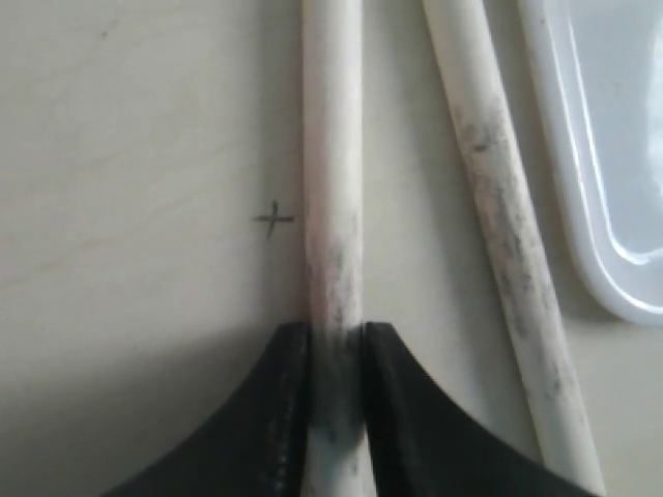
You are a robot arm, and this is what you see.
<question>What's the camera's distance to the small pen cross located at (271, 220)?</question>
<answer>0.123 m</answer>
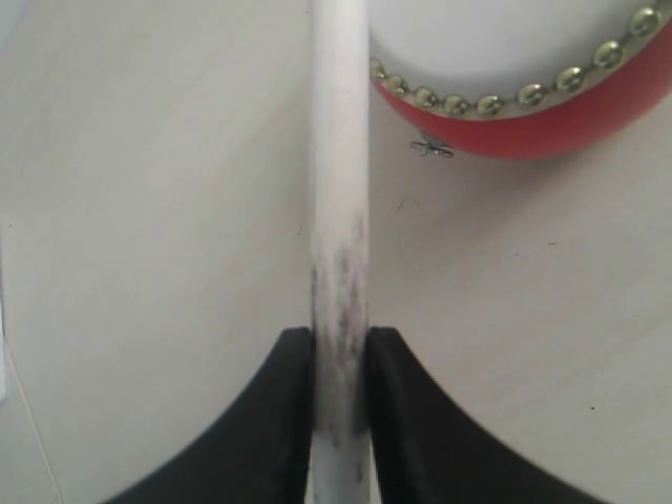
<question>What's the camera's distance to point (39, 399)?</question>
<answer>0.478 m</answer>
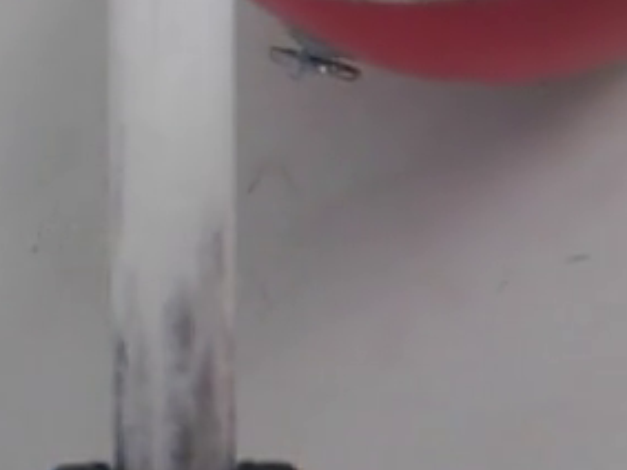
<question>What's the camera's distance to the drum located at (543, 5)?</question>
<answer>0.172 m</answer>
